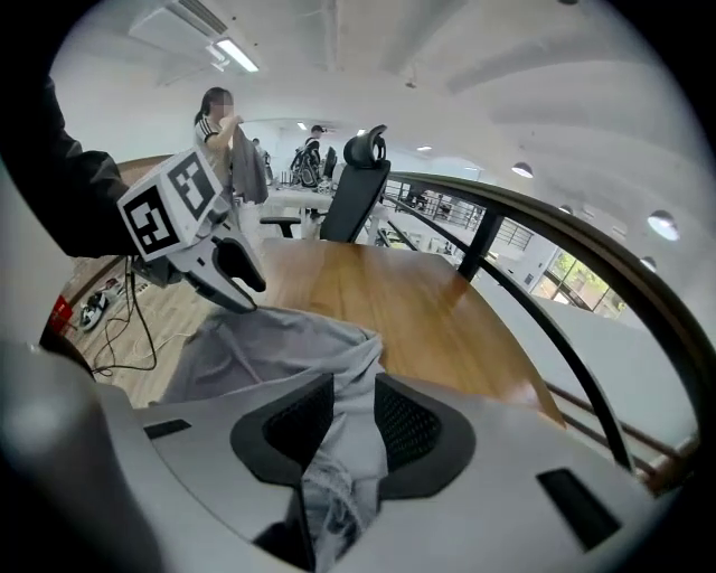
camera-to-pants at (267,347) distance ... 20 cm
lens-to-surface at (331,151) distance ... 134 cm
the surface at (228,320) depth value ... 22 cm
